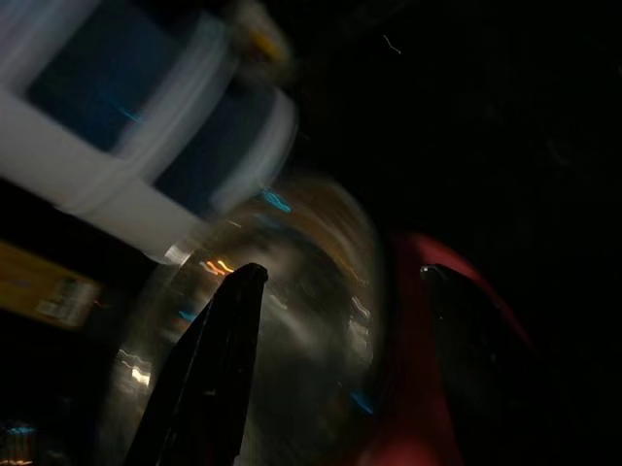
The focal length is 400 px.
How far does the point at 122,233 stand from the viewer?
0.375m

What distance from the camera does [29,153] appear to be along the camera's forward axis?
0.975ft

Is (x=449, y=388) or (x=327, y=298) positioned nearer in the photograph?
(x=449, y=388)

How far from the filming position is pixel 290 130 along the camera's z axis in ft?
1.291

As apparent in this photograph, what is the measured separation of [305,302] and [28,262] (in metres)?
0.430

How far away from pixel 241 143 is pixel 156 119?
9.8cm

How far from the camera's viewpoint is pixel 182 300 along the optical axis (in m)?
0.220

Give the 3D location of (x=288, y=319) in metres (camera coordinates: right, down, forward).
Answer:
(-0.011, 0.043, 0.184)

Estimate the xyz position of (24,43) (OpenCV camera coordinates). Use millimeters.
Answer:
(-188, -120, 261)

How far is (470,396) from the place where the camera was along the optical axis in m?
0.079

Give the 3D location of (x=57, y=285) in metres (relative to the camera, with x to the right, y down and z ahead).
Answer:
(-0.308, 0.071, 0.479)

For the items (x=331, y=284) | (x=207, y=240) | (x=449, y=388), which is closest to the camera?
(x=449, y=388)

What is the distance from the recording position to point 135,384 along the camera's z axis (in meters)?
0.198

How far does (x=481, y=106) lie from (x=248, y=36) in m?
0.302

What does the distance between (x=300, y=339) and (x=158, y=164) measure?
226 millimetres

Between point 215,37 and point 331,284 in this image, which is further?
point 215,37

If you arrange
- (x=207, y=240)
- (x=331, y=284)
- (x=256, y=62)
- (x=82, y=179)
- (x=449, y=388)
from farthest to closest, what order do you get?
(x=256, y=62)
(x=82, y=179)
(x=207, y=240)
(x=331, y=284)
(x=449, y=388)

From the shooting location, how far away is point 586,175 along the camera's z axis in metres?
0.196

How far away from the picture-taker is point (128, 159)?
12.34 inches

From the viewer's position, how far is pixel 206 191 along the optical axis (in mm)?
380

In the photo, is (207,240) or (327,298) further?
(207,240)

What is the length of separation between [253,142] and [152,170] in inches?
4.12

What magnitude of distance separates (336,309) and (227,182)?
9.53 inches
